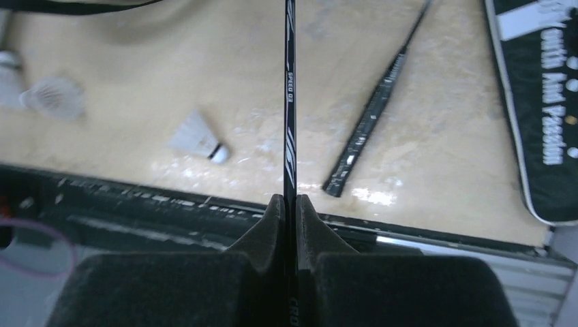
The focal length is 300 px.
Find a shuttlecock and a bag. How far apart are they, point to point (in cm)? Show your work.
Shuttlecock: pixel (193, 139), depth ≈ 40.2 cm
Bag: pixel (532, 26), depth ≈ 32.4 cm
Gap in the image plane ≈ 41.7 cm
Depth gap = 40.2 − 32.4 = 7.8 cm
Distance = √(gap in the image plane² + depth gap²) = √(41.7² + 7.8²) = 42.4 cm
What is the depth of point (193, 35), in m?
0.400
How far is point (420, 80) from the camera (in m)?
0.377
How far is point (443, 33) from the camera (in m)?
0.362
